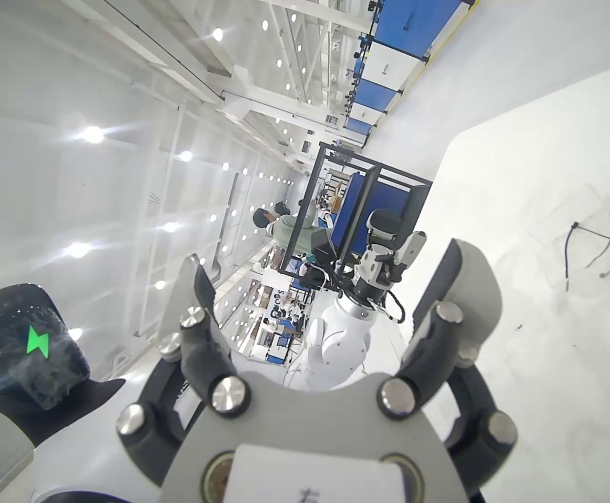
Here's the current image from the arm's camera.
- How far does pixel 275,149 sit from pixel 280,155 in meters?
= 0.21
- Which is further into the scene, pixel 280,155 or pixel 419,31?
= pixel 280,155
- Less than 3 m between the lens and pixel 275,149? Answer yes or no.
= No.
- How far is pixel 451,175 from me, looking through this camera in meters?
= 0.63
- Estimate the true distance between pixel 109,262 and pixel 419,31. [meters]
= 5.98
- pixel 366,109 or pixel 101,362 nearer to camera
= pixel 101,362
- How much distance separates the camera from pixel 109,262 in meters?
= 3.39
